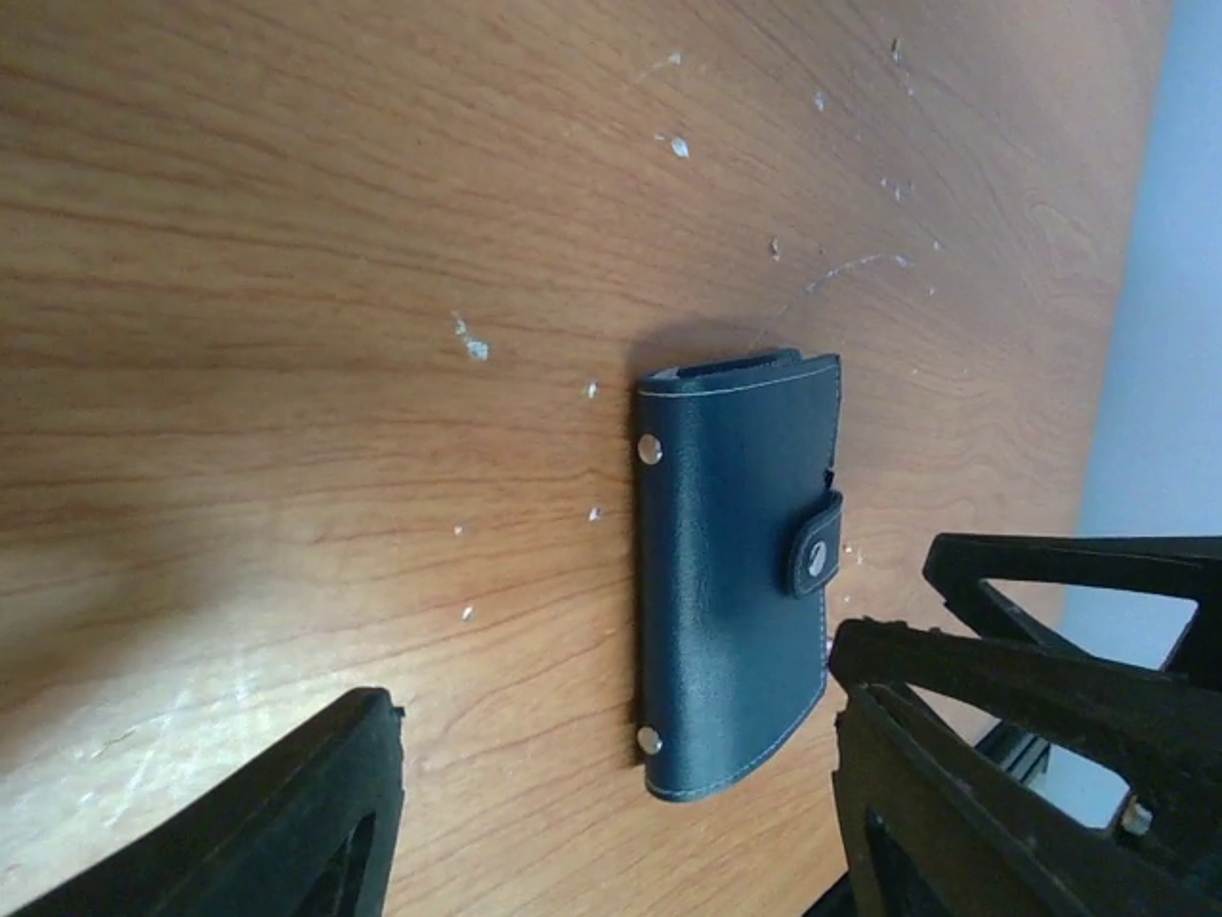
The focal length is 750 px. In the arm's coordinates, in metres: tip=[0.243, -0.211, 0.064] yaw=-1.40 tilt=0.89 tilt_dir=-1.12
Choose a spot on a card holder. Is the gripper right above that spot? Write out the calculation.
Card holder: pixel (739, 507)
Spot straight below the gripper: (381, 622)
Error right in the image ≈ 0.081 m
Error up in the image ≈ 0.007 m
Image right, in the arm's axes = (cos(yaw), sin(yaw)) = (cos(-1.40), sin(-1.40)) = (0.170, -0.985)
Image up, in the arm's axes = (-sin(yaw), cos(yaw)) = (0.985, 0.170)
Move = error right × image right + error up × image up = 0.081 × (0.170, -0.985) + 0.007 × (0.985, 0.170) = (0.021, -0.079) m
Target = tip + move = (0.243, -0.211) + (0.021, -0.079) = (0.264, -0.290) m
Distance to move = √(0.021² + (-0.079)²) = 0.082 m
Lined up (within 0.02 m)? 0.082 ≥ 0.02, so no
